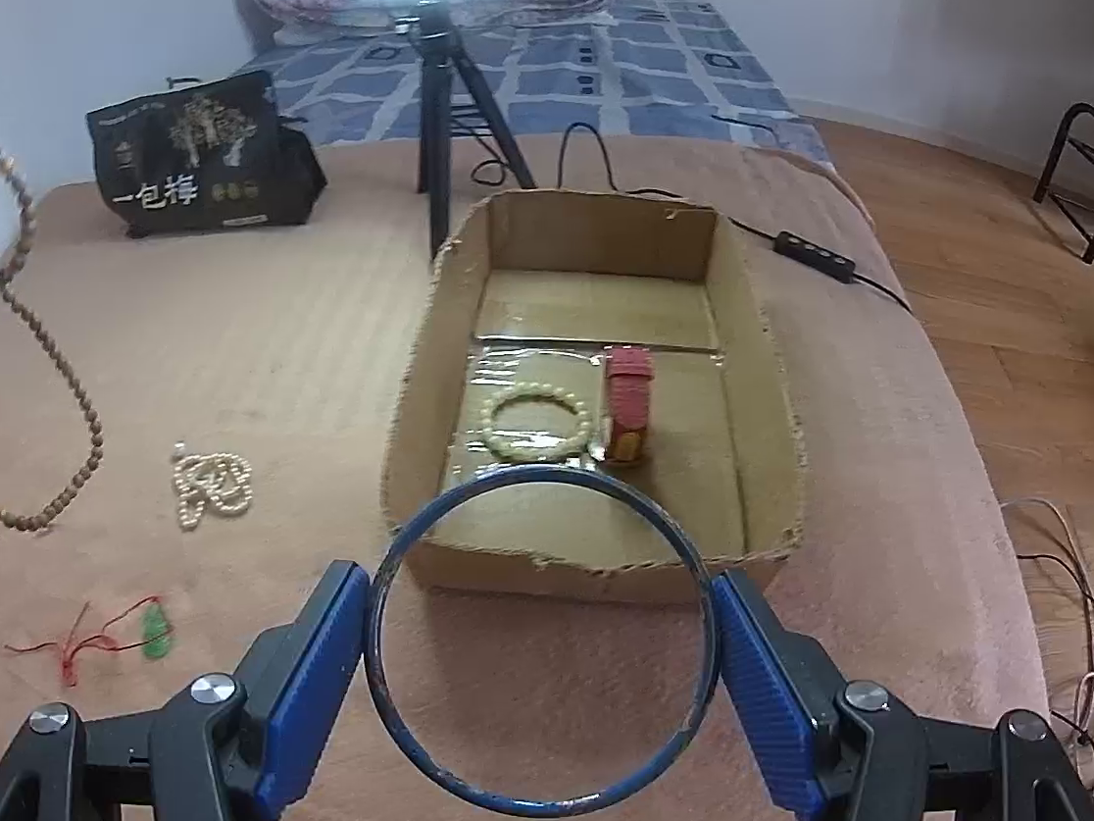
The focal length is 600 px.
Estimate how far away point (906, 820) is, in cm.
4.6
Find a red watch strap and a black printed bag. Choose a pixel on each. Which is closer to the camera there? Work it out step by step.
Red watch strap: pixel (627, 398), depth ~ 27.3 cm
Black printed bag: pixel (198, 162), depth ~ 45.4 cm
Comparison: 27.3 < 45.4
Closer: red watch strap
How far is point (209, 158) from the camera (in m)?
0.451
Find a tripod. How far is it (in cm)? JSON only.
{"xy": [445, 122], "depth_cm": 39.6}
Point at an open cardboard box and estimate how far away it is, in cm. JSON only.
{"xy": [763, 358], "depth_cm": 29.6}
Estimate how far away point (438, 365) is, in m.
0.315
